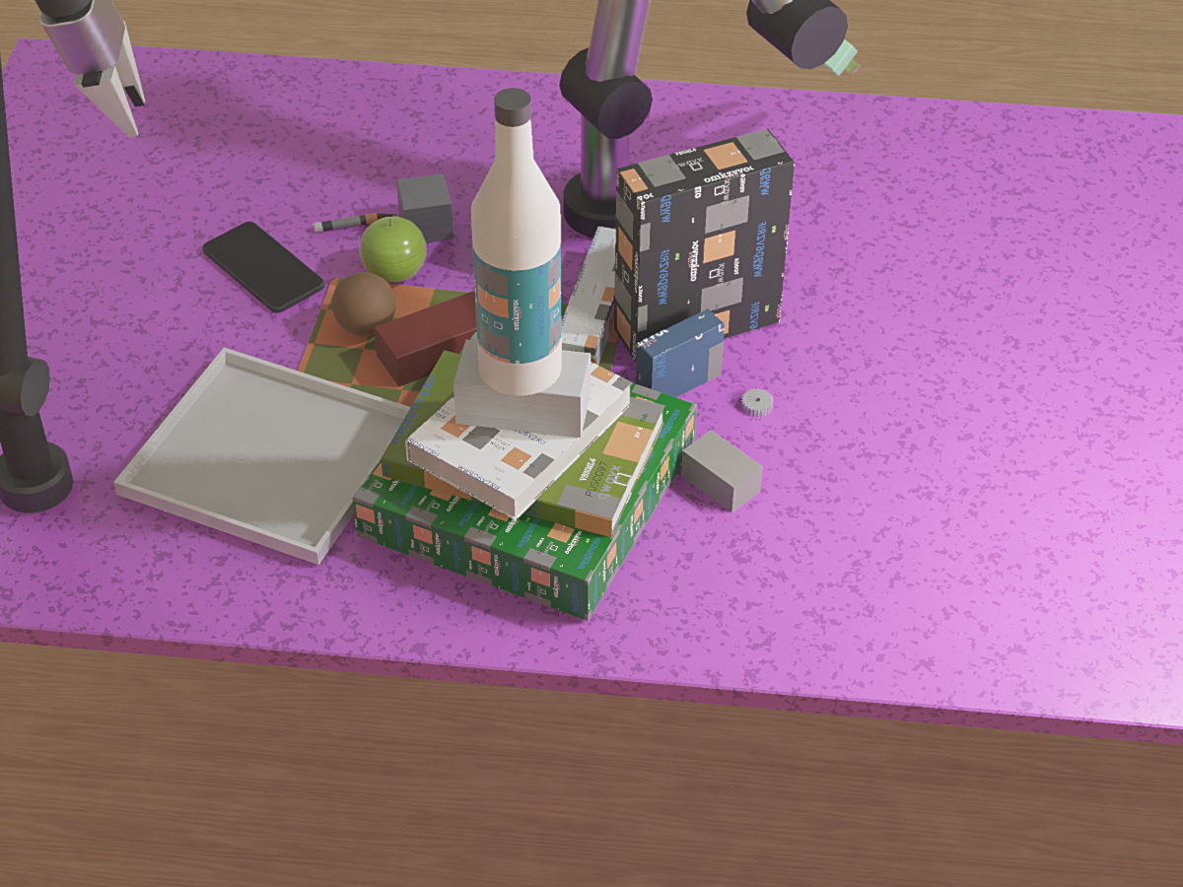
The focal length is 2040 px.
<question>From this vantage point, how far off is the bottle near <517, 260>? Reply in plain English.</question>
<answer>The distance from the camera to the bottle near <517, 260> comes out to 1.73 m.</answer>
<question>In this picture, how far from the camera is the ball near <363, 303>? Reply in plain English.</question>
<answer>Looking through the camera, the ball near <363, 303> is about 2.09 m away.</answer>
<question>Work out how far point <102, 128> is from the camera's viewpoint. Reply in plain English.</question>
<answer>Measured from the camera, point <102, 128> is 2.39 m away.</answer>
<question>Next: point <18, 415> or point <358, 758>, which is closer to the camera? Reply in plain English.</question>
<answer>Weighing point <18, 415> against point <358, 758> for camera distance, the nearer is point <18, 415>.</answer>
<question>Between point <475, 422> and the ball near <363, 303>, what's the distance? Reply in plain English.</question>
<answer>Point <475, 422> and the ball near <363, 303> are 0.27 m apart.</answer>
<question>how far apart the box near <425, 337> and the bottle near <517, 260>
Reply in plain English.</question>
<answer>The segment joining the box near <425, 337> and the bottle near <517, 260> has a length of 0.37 m.</answer>
